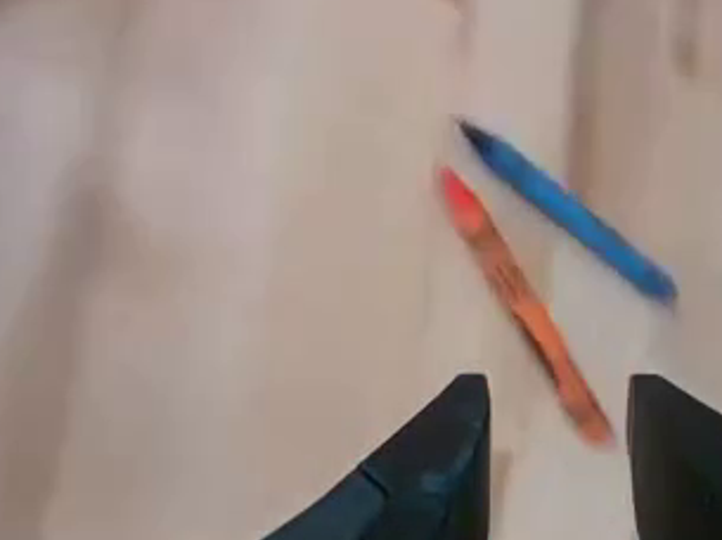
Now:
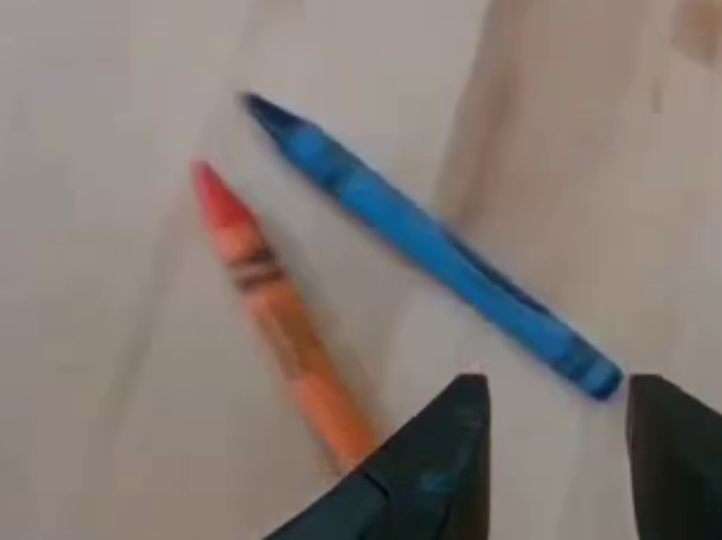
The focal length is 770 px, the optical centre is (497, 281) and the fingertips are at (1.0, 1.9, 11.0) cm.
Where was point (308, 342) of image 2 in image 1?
[520, 281]
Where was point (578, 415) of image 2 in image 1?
[651, 318]
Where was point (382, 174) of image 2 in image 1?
[536, 169]
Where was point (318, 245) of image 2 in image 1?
[510, 217]
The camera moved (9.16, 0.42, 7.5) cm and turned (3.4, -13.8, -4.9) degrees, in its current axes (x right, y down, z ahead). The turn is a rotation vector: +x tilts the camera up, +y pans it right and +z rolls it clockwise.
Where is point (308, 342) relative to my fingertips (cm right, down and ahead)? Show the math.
Match in image 1: (520, 281)
Lens distortion: small
Corrected for the turn = (520, 281) rotated by (-3.4, 13.8, 4.9) degrees = (709, 338)
Shift in x = 709 − 308 = 401 px
Pixels from centre = 709 − 497 = 212 px
Depth = (focal length × move right − pixels from centre × move ahead) ÷ shift = (770 × 9.16 − 212 × 7.5) ÷ 401 = (7053.2 − 1590) ÷ 401 = 5463.2 ÷ 401 = 13.6 cm
Right of the camera = (x − centre x) × depth ÷ focal length = (308 − 497) × 13.6 ÷ 770 = -3.3 cm
Down from the camera = (y − centre y) × depth ÷ focal length = (342 − 281) × 13.6 ÷ 770 = 1.1 cm
Offset = (right, down, depth) − fingertips = (-3.3, 1.1, 13.6) − (1.0, 1.9, 11.0) = (-4.3, -0.8, 2.6) cm
Between the fingers? no
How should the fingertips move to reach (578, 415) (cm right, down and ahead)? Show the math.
Match in image 1: (651, 318)
Lens distortion: small
Corrected for the turn = (651, 318) rotated by (-3.4, 13.8, 4.9) degrees = (853, 392)
Shift in x = 853 − 578 = 275 px
Pixels from centre = 853 − 497 = 356 px
Depth = (focal length × move right − pixels from centre × move ahead) ÷ shift = (770 × 9.16 − 356 × 7.5) ÷ 275 = (7053.2 − 2670) ÷ 275 = 4383.2 ÷ 275 = 15.9 cm
Right of the camera = (x − centre x) × depth ÷ focal length = (578 − 497) × 15.9 ÷ 770 = 1.7 cm
Down from the camera = (y − centre y) × depth ÷ focal length = (415 − 281) × 15.9 ÷ 770 = 2.8 cm
Offset = (right, down, depth) − fingertips = (1.7, 2.8, 15.9) − (1.0, 1.9, 11.0) = (0.7, 0.9, 4.9) cm
Between the fingers? no
